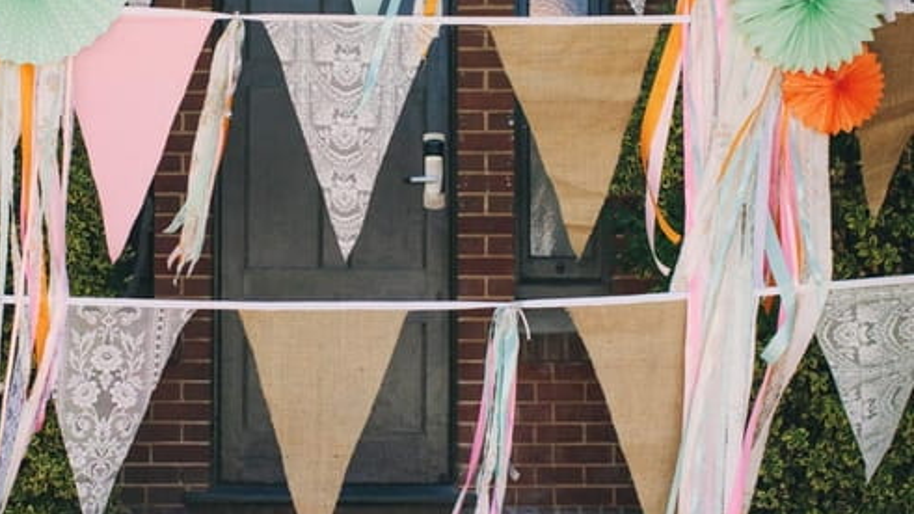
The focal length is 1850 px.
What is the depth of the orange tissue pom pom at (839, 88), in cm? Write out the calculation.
Endpoints: (784, 109), (884, 80)
Physical size ≈ 24.4 cm
Size in pixels = √((884 - 784)² + (109 - 80)²) = 104 px
Distance = focal length · physical size / size in pixels = 1850 · 24.4 / 104 = 434.0 cm
